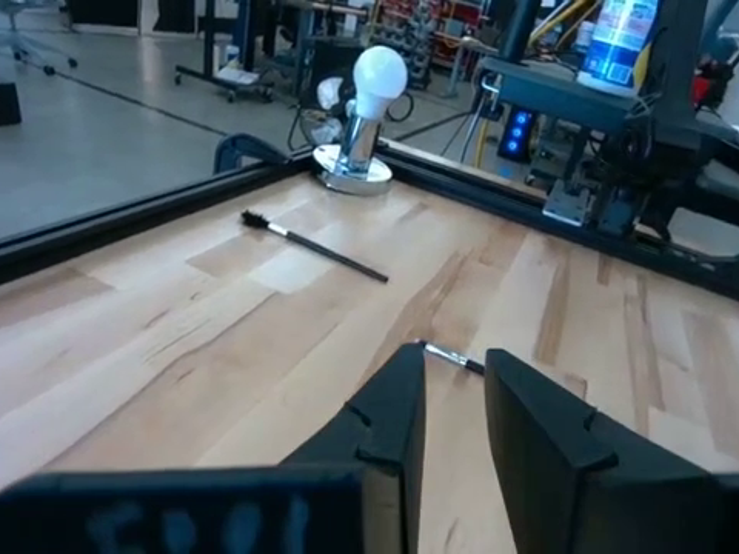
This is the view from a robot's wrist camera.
Can the hand, opened 25 millimeters, get around the white bulb? (Y/N)
=> N.
whats closer to the camera the white bulb or the makeup brush at <254, 220>
Reply in plain English.
=> The makeup brush is closer to the camera.
Work out how far the makeup brush at <254, 220> is from the white bulb at <377, 70>. Reply in plain English.
=> The distance is about 216 millimeters.
